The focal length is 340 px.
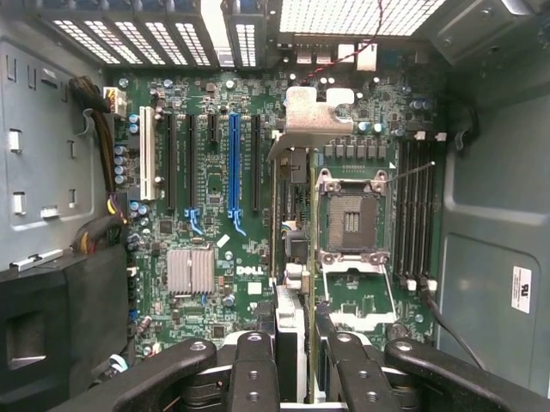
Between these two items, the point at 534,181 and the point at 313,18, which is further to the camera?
the point at 313,18

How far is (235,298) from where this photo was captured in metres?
0.337

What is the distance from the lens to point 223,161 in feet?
1.070

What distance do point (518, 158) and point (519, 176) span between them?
0.013 meters

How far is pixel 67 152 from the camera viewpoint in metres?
0.260

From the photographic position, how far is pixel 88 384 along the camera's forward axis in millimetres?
245

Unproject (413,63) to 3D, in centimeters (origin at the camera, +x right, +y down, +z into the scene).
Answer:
(12.7, -13.4, 30.6)

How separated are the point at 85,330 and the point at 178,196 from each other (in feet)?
0.454

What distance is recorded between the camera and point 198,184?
32.7 cm

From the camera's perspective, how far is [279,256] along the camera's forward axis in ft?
1.082

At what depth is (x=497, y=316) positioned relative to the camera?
25.9 cm

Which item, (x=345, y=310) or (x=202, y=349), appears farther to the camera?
(x=345, y=310)

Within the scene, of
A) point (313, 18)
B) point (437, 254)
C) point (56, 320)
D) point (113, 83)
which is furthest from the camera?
point (437, 254)

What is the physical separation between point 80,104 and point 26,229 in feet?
0.382

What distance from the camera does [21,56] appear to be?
20.8cm

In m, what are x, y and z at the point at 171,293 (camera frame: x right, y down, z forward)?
(-0.101, 0.083, 0.333)

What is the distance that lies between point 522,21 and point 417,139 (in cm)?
12.5

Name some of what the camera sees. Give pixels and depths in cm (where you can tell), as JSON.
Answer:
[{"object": "green motherboard", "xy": [215, 180], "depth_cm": 32.7}, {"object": "open CPU socket", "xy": [351, 218], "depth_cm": 33.3}, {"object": "gpu", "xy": [292, 227]}]
